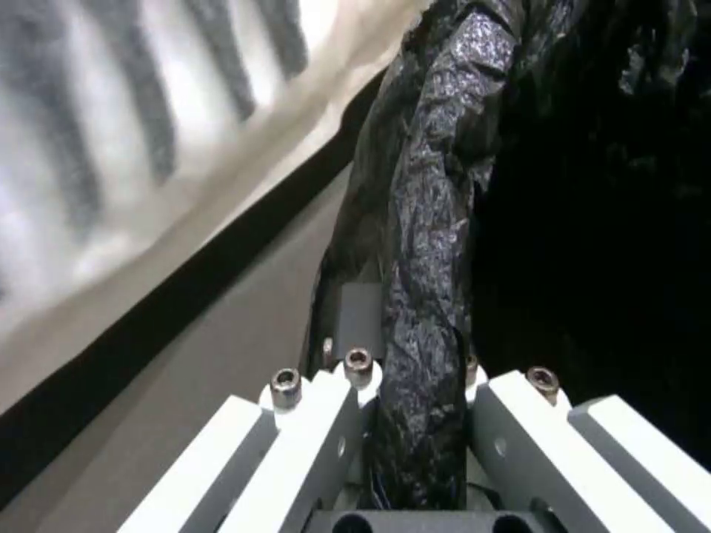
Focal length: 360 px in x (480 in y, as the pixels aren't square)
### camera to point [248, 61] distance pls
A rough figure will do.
10 in

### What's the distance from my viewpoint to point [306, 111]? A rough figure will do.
12 in

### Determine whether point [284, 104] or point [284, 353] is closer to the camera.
Point [284, 104]

